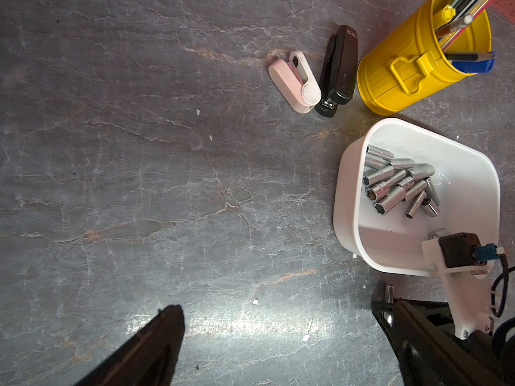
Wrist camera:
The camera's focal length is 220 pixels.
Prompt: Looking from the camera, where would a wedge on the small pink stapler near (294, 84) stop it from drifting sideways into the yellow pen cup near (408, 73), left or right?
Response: right

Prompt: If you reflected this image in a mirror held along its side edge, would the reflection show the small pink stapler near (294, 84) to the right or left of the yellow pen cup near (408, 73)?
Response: right

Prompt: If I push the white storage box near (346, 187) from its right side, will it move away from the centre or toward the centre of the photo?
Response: toward the centre

